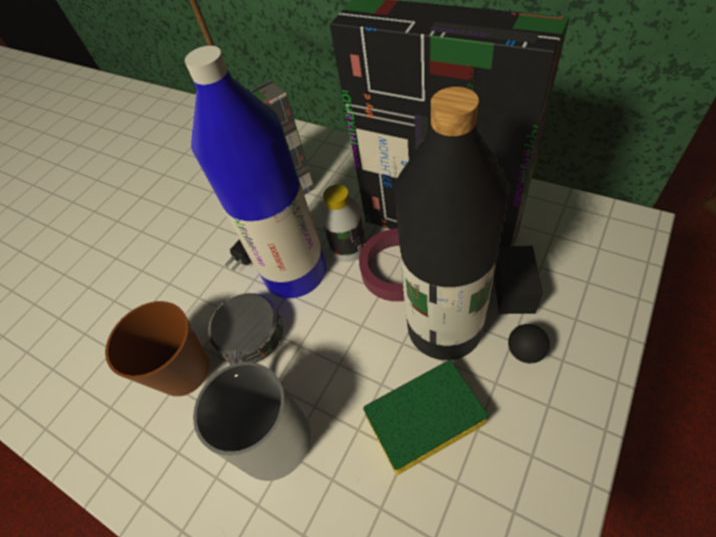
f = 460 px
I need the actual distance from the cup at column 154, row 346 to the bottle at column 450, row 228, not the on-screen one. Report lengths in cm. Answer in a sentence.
From the cup at column 154, row 346 to the bottle at column 450, row 228 it is 39.5 centimetres.
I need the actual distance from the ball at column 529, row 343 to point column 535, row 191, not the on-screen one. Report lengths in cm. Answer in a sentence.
From the ball at column 529, row 343 to point column 535, row 191 it is 26.0 centimetres.
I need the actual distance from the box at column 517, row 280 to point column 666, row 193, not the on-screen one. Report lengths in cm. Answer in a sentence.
From the box at column 517, row 280 to point column 666, row 193 it is 162.9 centimetres.
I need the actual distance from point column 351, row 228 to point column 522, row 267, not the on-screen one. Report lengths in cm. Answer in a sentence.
From point column 351, row 228 to point column 522, row 267 it is 20.5 centimetres.
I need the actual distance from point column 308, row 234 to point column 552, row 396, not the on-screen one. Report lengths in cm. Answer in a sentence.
From point column 308, row 234 to point column 552, row 396 it is 31.7 centimetres.
